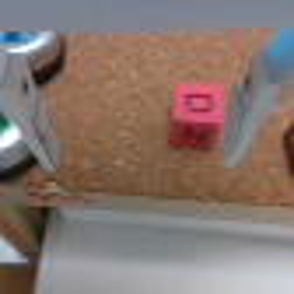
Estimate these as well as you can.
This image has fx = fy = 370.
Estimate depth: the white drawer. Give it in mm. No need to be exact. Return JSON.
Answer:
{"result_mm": 346}
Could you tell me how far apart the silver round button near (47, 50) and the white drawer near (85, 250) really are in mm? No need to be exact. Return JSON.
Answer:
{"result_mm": 184}
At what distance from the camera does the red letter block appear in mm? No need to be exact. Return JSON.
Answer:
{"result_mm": 254}
